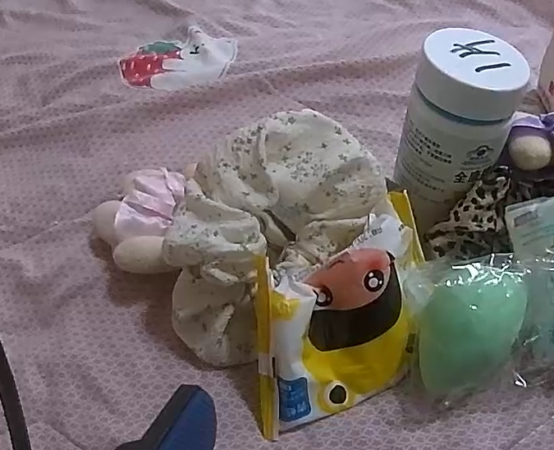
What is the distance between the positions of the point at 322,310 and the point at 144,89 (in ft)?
0.752

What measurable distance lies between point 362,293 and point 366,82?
0.197m

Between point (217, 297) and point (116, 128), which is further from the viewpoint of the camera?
point (116, 128)

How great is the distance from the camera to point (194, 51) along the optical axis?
37.7cm

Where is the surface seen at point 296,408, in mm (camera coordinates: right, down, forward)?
(6, 73, 193)

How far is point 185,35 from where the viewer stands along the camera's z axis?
1.289 ft

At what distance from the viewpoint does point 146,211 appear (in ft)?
0.782

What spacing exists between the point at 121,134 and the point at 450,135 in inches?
7.94

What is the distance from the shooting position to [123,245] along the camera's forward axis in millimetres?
229

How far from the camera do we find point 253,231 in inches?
7.71

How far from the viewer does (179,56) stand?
0.372m

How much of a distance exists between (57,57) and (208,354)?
30.4cm

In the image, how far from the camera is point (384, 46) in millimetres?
370

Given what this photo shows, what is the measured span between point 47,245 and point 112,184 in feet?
0.171

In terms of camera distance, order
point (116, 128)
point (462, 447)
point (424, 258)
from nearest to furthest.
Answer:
point (462, 447) → point (424, 258) → point (116, 128)

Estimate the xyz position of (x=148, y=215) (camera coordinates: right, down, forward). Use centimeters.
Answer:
(-6.2, -0.5, 23.9)

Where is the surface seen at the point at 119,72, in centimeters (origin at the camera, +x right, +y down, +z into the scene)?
(-12.4, -11.4, 36.0)

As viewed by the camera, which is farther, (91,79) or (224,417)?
(91,79)

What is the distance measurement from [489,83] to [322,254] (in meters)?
0.098

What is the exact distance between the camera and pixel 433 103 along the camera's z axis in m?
0.201

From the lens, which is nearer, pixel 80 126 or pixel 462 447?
pixel 462 447

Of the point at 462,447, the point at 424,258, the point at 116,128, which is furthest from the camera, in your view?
the point at 116,128

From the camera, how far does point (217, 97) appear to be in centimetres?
31.8
